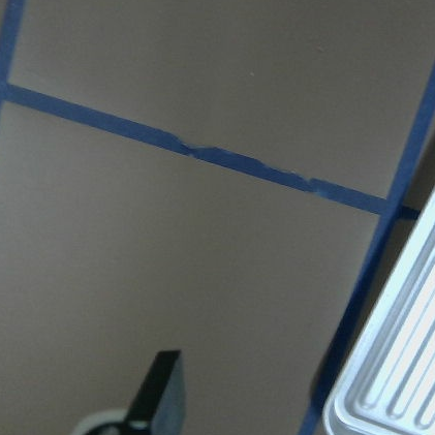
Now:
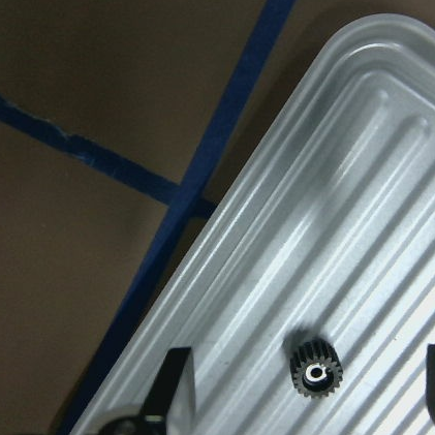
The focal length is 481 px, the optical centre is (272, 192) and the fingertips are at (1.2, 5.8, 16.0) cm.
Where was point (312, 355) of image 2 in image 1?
out of view
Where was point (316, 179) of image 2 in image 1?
out of view
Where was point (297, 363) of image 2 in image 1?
out of view
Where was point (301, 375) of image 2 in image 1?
out of view
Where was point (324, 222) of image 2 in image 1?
out of view
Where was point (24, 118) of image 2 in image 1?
[277, 173]
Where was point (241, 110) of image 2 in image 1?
[423, 141]
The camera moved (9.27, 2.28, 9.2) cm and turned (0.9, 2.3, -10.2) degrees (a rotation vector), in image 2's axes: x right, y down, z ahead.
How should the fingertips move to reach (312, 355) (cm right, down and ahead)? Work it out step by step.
Match in image 1: out of view, so can't triangulate
Depth: about 20.0 cm
Right of the camera = (x - centre x) * depth / focal length = (312 - 272) * 20.0 / 481 = 1.7 cm
Down from the camera = (y - centre y) * depth / focal length = (355 - 192) * 20.0 / 481 = 6.8 cm
Offset = (right, down, depth) - fingertips = (1.7, 6.8, 20.0) - (1.2, 5.8, 16.0) = (0.5, 1.0, 4.0) cm
Between the fingers? no
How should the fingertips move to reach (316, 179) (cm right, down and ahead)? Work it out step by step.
Match in image 1: out of view, so can't triangulate
Depth: about 19.5 cm
Right of the camera = (x - centre x) * depth / focal length = (316 - 272) * 19.5 / 481 = 1.8 cm
Down from the camera = (y - centre y) * depth / focal length = (179 - 192) * 19.5 / 481 = -0.5 cm
Offset = (right, down, depth) - fingertips = (1.8, -0.5, 19.5) - (1.2, 5.8, 16.0) = (0.6, -6.3, 3.5) cm
Between the fingers? no
